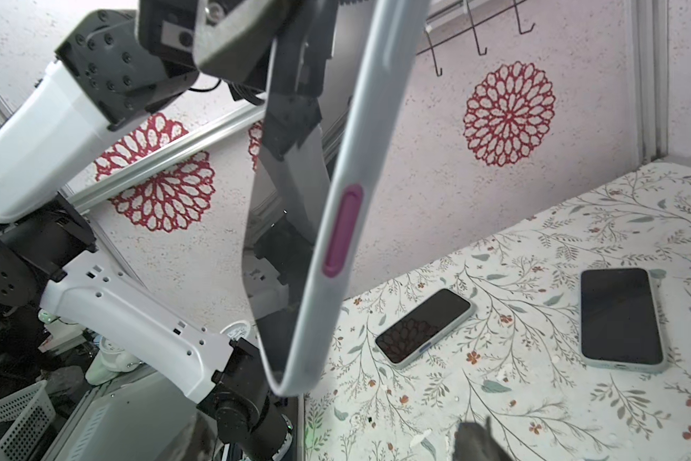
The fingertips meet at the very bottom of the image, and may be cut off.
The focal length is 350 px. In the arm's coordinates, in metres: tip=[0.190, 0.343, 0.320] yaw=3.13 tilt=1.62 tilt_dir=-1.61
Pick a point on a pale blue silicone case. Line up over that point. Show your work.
Pale blue silicone case: pixel (339, 244)
Going straight down, the gripper lands: below the picture
Gap right in the picture ~ 0.020 m
Gap up in the picture ~ 0.014 m
Picture right, in the arm's axes = (cos(yaw), sin(yaw)) = (cos(3.13), sin(3.13)) = (-1.000, 0.012)
Picture up, in the arm's axes = (-sin(yaw), cos(yaw)) = (-0.012, -1.000)
Move = gap right * picture right + gap up * picture up = 0.020 * (-1.000, 0.012) + 0.014 * (-0.012, -1.000) = (-0.020, -0.014) m
Goal = tip + move = (0.190, 0.343) + (-0.020, -0.014) = (0.170, 0.329) m
Length of the move = sqrt((-0.020)**2 + (-0.014)**2) = 0.024 m
Lined up already (within 0.02 m)? 0.024 >= 0.02, so no
